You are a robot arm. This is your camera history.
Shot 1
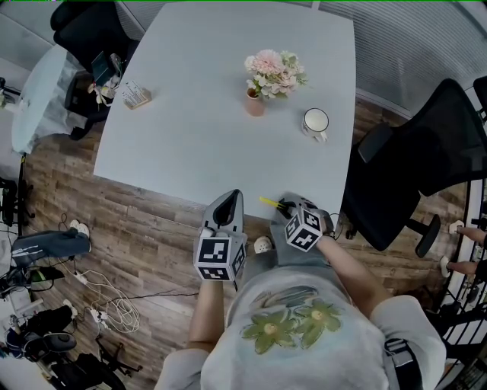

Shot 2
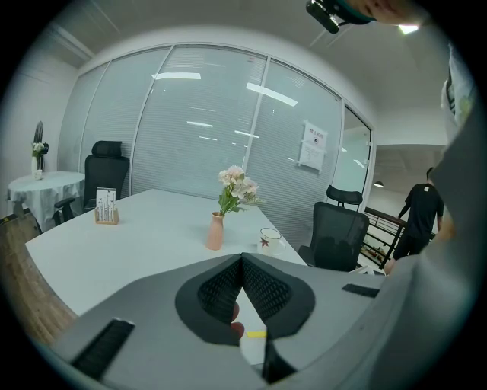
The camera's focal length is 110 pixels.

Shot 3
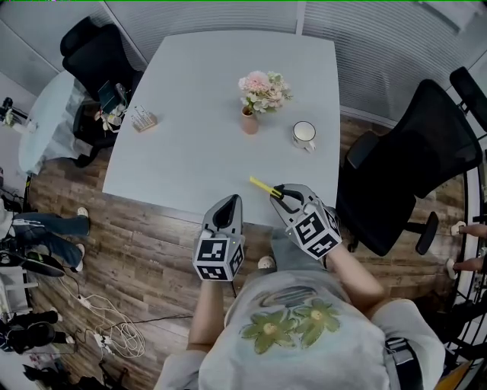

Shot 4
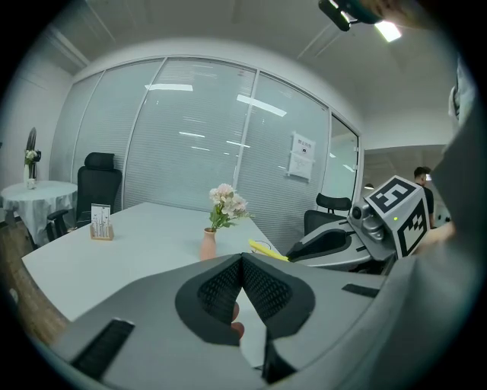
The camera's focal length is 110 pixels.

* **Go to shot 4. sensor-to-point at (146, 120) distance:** 80.3 cm
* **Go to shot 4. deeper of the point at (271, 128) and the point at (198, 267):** the point at (271, 128)
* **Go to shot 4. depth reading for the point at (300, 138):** 117.5 cm
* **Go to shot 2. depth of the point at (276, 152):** 106.0 cm
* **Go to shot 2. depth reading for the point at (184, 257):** 31.5 cm
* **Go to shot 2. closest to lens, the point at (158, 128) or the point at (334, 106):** the point at (158, 128)
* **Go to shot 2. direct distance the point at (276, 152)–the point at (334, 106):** 113.6 cm
